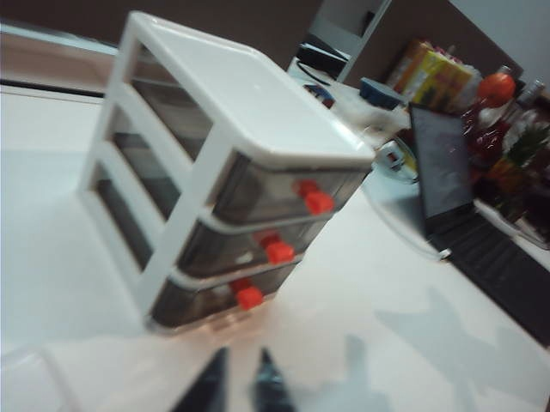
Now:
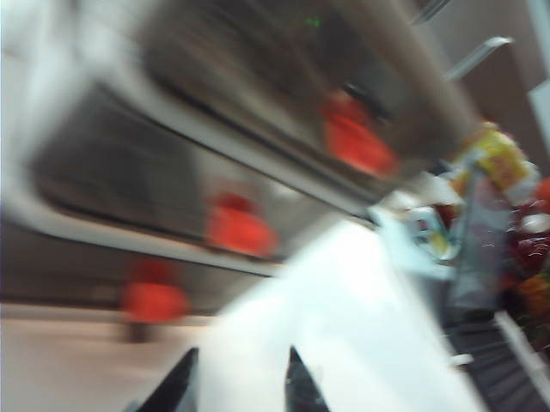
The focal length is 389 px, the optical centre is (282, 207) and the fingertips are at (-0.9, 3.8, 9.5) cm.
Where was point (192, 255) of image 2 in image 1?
[257, 271]
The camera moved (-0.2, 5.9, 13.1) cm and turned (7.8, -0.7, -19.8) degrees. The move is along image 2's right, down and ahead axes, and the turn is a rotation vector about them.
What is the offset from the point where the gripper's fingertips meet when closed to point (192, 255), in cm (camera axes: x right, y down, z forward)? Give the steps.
In image 1: (257, 271)
Lens distortion: small
With the camera's turn undone = (257, 271) rotated by (-7.8, 0.7, 19.8) degrees = (231, 314)
Parallax in y = 314 - 255 = 59 px
Pixels from centre = 314 - 207 = 107 px
Depth = (focal length × move down - pixels from centre × move ahead) / parallax = (389 × 5.9 - 107 × 13.1) / 59 = (2295.1 - 1401.7) / 59 = 893.4 / 59 = 15.1 cm
Right of the camera = (x - centre x) × depth / focal length = (192 - 282) × 15.1 / 389 = -3.5 cm
Down from the camera = (y - centre y) × depth / focal length = (255 - 207) × 15.1 / 389 = 1.9 cm
From the fingertips = (right, down, depth) - fingertips = (-3.5, 1.9, 15.1) - (-0.9, 3.8, 9.5) = (-2.6, -1.9, 5.6) cm
Would closing now pinch that exact spot? no
